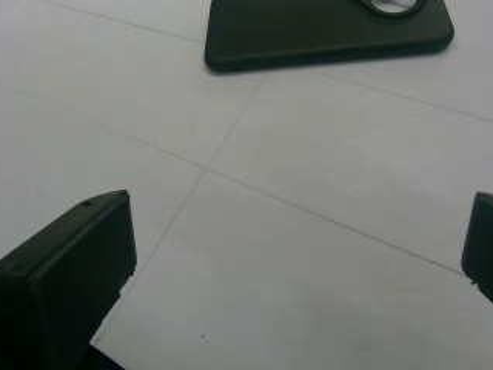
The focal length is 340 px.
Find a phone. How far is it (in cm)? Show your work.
Pixel: (325, 30)
Opposite edges: (207, 36), (453, 36)
Span in the image = 453 - 207 = 246 px
Real span ~ 16.6 cm
Distance from the camera = focal length * real span / span in the image = 340 * 16.6 / 246 = 22.9 cm
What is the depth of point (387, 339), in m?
0.15
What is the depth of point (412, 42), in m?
0.21
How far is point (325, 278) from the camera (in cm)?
16.6
